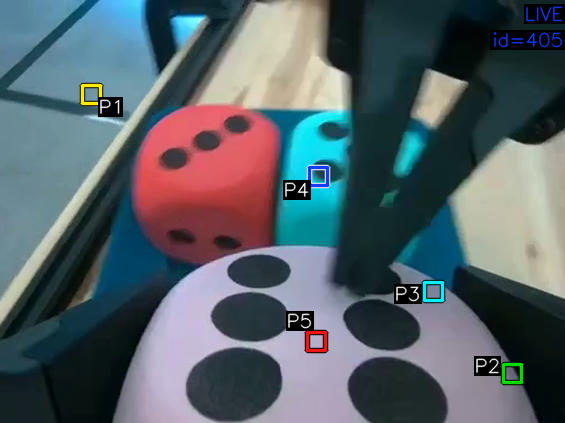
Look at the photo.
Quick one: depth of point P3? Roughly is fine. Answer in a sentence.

The camera is 0.09 meters from point P3.

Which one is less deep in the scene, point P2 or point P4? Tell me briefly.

Should be point P2.

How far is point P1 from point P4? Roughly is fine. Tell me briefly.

Straight line: 1.81 meters.

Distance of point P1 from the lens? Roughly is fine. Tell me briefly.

Roughly 1.70 meters from the viewpoint.

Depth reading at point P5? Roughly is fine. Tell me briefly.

0.08 meters from the camera.

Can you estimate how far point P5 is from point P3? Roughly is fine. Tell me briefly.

0.03 meters

